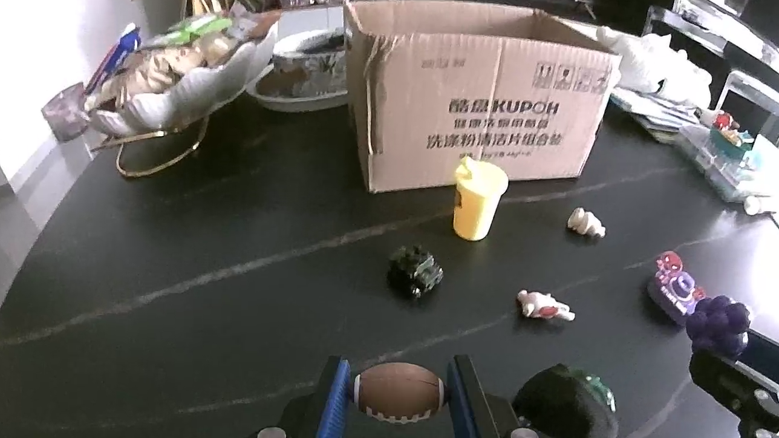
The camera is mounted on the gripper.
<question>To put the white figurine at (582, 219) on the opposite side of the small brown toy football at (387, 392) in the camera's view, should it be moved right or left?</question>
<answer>Left</answer>
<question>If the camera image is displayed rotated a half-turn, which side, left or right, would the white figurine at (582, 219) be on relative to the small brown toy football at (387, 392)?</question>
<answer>Left</answer>
